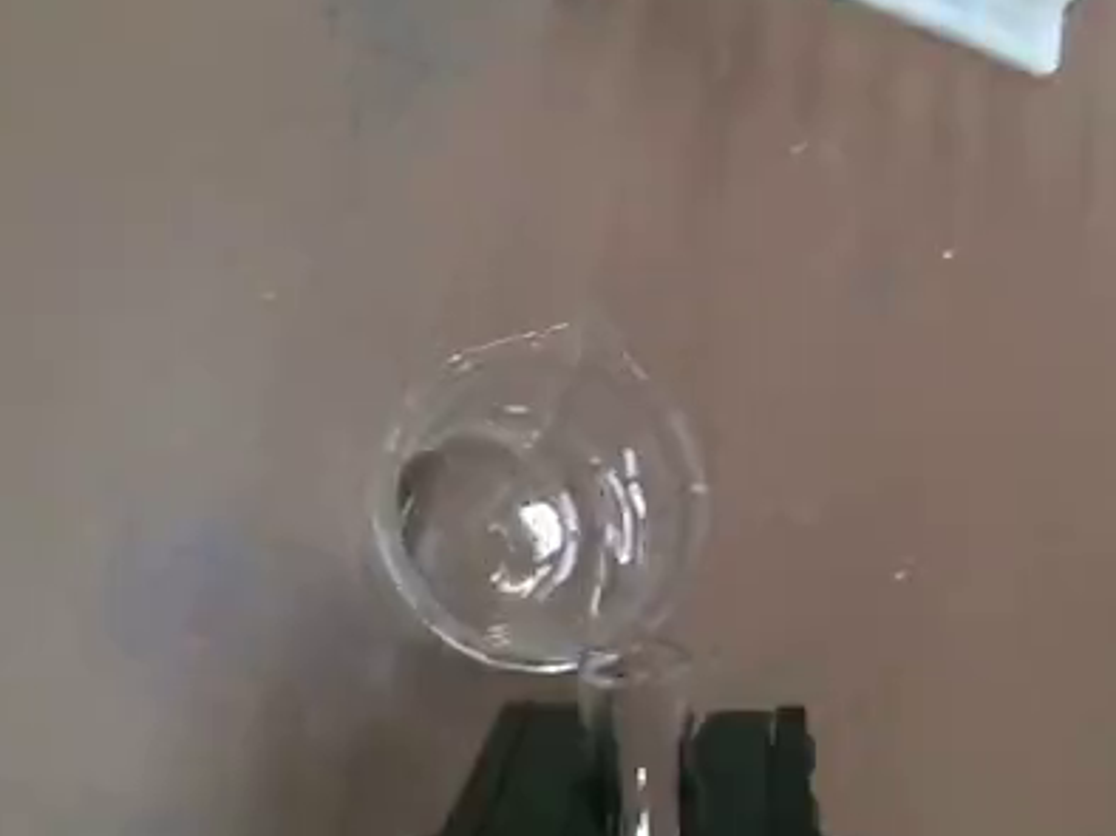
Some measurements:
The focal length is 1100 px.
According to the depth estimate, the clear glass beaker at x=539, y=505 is 35.0 cm from the camera.
